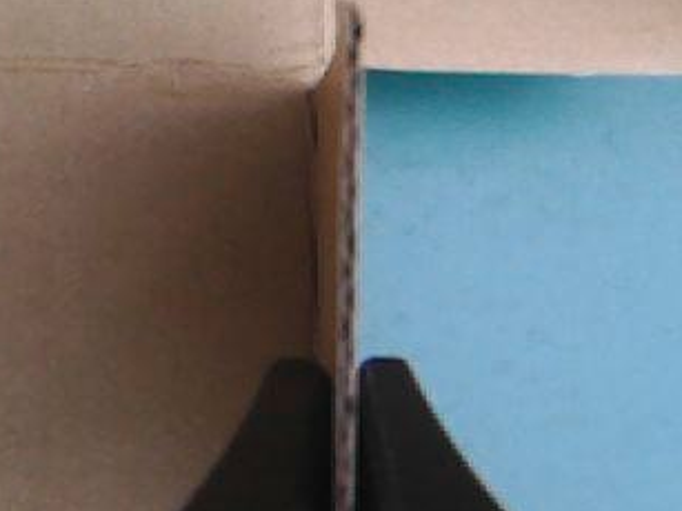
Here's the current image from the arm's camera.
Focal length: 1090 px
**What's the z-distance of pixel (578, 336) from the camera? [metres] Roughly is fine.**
approx. 0.24 metres

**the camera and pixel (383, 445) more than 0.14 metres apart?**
no

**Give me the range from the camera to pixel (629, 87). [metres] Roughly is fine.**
approx. 0.24 metres

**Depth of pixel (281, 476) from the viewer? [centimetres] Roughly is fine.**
approx. 9 centimetres

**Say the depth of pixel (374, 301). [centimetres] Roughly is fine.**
approx. 22 centimetres

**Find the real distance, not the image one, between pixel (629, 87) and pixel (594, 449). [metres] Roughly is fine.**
approx. 0.08 metres

